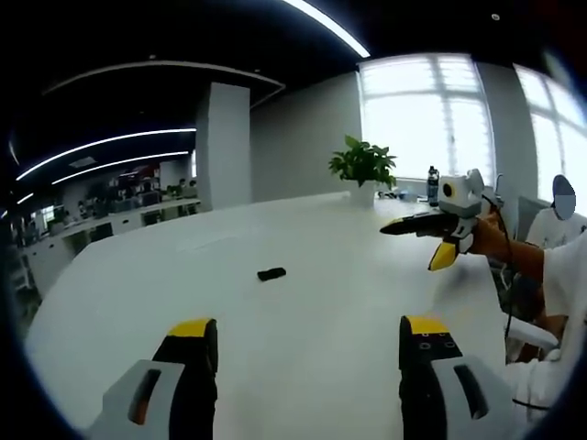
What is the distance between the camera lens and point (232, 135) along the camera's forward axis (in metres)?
2.553

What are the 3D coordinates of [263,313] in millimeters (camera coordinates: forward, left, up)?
(211, 45, -96)

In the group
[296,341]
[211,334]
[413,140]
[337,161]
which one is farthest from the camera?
[413,140]

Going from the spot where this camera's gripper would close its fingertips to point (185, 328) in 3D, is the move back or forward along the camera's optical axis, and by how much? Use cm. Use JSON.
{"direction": "back", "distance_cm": 4.0}

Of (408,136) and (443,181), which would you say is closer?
(443,181)

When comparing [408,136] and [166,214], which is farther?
[166,214]

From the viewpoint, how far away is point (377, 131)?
6.966 feet

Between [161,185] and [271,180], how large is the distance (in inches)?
126.71

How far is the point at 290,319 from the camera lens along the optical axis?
0.656 ft

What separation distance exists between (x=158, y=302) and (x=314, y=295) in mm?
226

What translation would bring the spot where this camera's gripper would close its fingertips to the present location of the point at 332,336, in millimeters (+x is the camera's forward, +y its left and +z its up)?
(46, -33, -54)

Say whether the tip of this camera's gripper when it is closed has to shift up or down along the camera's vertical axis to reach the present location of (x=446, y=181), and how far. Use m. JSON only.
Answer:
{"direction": "up", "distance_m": 0.135}

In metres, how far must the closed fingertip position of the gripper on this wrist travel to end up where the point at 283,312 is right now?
0.100

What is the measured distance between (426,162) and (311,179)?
1.679m

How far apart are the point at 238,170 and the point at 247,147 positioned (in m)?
0.411

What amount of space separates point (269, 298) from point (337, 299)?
88mm

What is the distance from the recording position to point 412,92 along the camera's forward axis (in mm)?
1630

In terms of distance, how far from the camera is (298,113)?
8.938ft

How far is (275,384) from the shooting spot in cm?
11.8

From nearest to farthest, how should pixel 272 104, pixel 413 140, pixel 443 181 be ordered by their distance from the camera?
pixel 443 181 → pixel 413 140 → pixel 272 104

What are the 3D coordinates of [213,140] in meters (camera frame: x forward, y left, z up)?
(2.376, 1.276, 1.305)

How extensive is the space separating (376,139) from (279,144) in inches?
68.10

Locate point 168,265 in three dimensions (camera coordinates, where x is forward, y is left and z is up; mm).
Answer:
(331, 278, -71)

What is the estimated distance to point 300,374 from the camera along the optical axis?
12.8 cm

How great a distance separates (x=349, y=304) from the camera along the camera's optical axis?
0.719 feet

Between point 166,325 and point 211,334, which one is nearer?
point 211,334

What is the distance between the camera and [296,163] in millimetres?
3010
